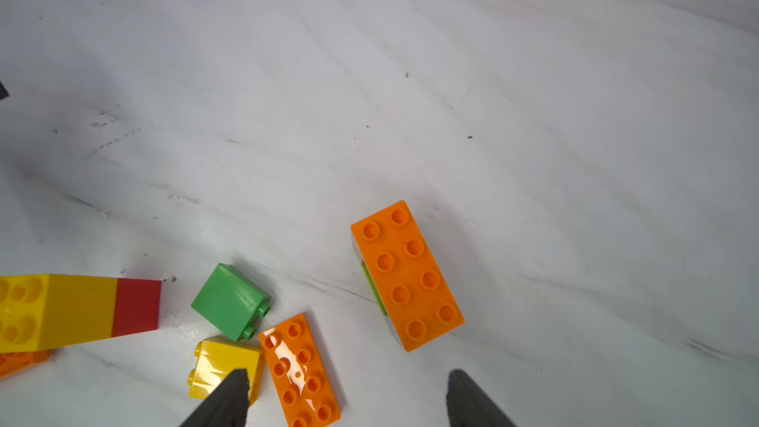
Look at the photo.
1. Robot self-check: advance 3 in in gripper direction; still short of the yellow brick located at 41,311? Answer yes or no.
No.
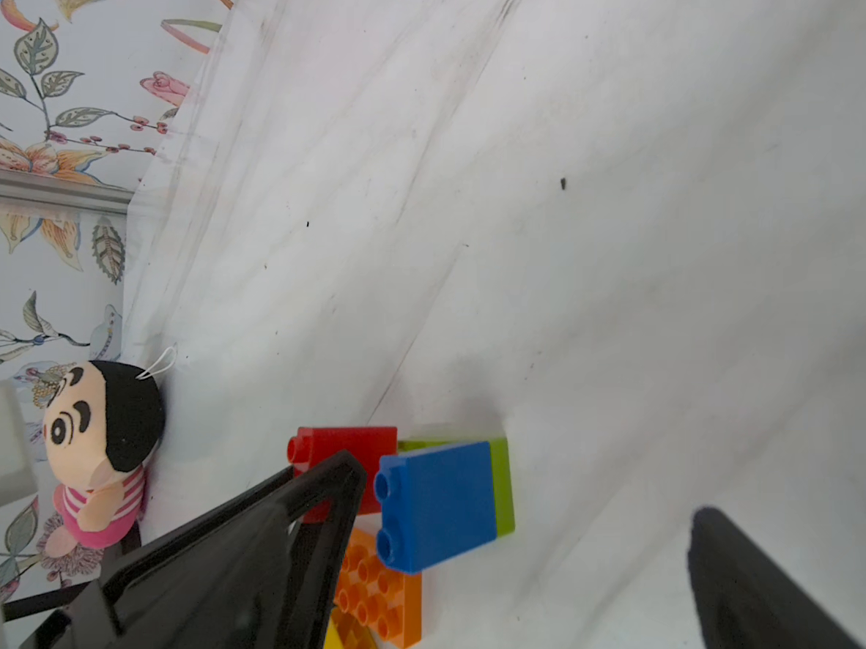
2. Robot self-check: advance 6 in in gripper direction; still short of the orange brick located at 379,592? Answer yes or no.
No.
